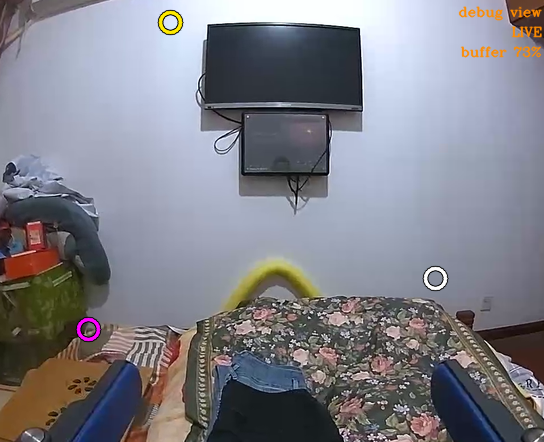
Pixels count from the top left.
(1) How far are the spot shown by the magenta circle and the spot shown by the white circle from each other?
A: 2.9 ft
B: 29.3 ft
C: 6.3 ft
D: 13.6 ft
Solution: C
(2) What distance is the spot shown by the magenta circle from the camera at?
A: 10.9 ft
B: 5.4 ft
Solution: B
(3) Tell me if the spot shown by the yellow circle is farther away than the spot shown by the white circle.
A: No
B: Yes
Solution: A
